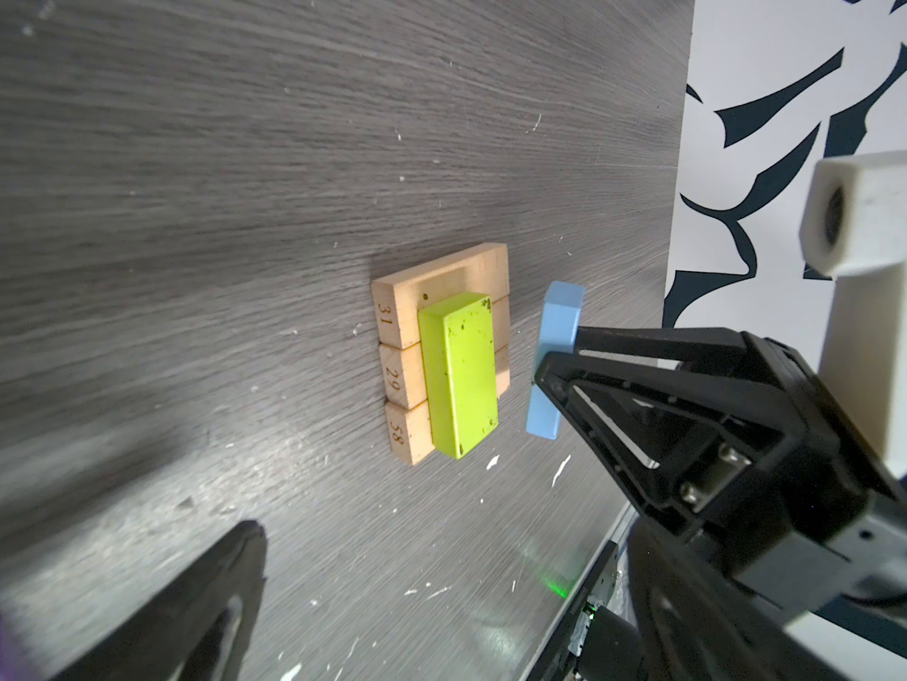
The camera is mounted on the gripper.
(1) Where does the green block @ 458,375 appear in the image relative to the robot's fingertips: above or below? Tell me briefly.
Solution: The green block @ 458,375 appears above the robot's fingertips in the image.
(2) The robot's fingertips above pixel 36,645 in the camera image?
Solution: Yes.
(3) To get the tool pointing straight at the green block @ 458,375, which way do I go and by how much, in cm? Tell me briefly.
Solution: Move 0.8 centimetres to the right and 0.3 centimetres up.
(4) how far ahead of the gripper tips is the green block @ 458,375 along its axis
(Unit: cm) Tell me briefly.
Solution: I'd say 6.6 centimetres.
